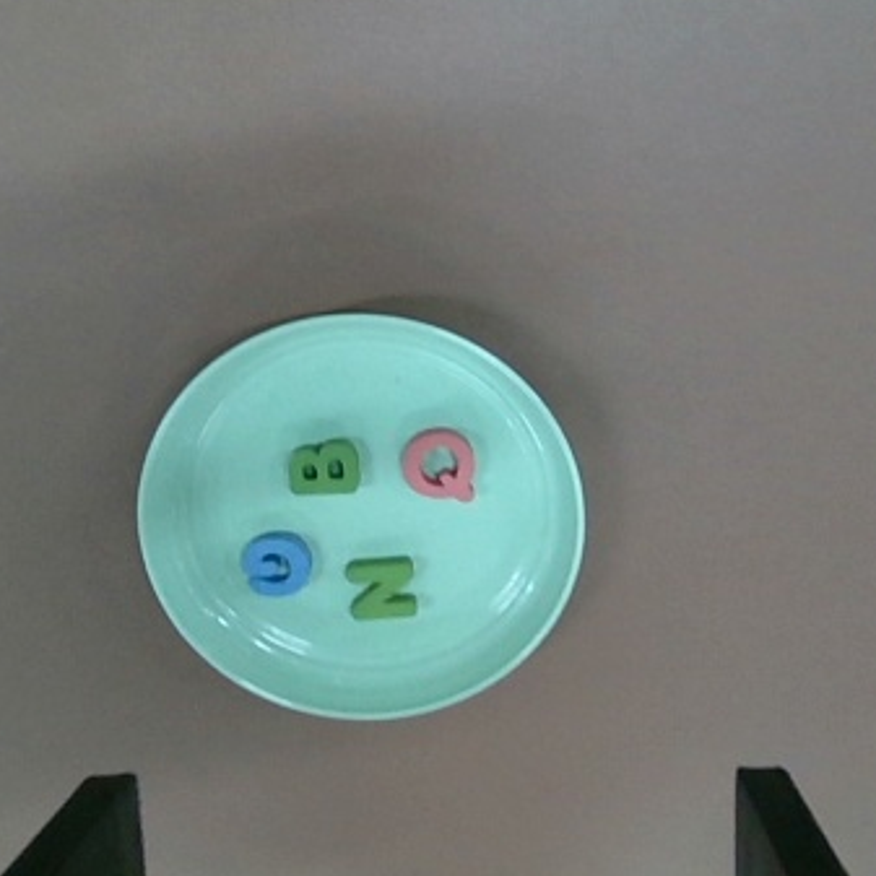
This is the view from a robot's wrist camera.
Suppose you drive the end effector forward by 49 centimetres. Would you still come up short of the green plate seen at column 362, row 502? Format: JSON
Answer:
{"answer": false}
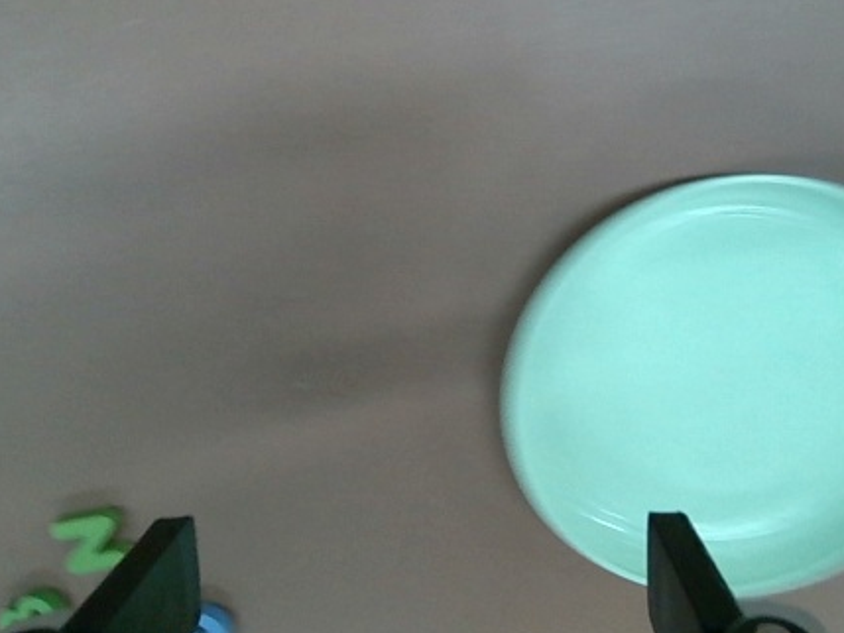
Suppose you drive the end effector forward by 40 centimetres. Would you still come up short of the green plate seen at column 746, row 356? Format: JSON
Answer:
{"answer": false}
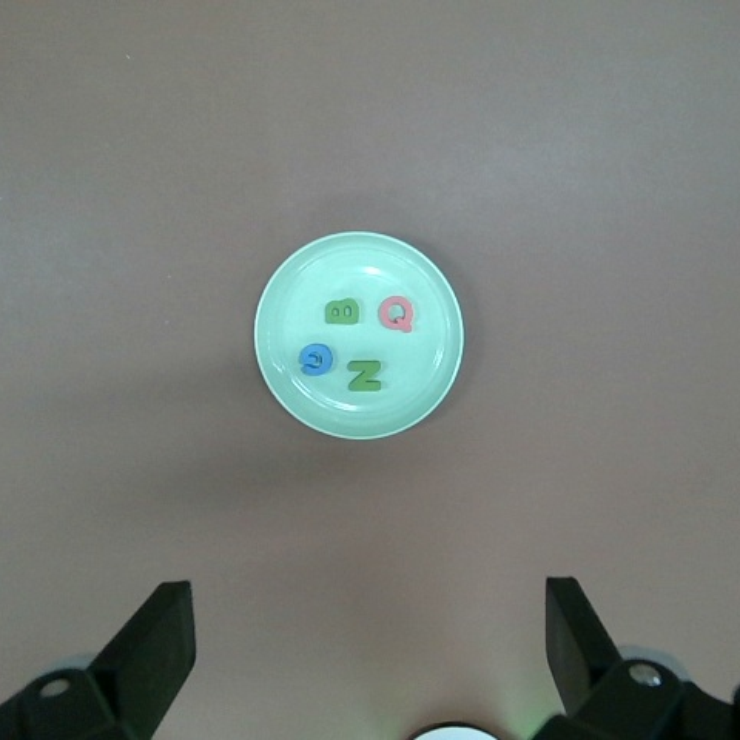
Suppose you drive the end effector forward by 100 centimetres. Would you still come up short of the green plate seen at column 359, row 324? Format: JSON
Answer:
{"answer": false}
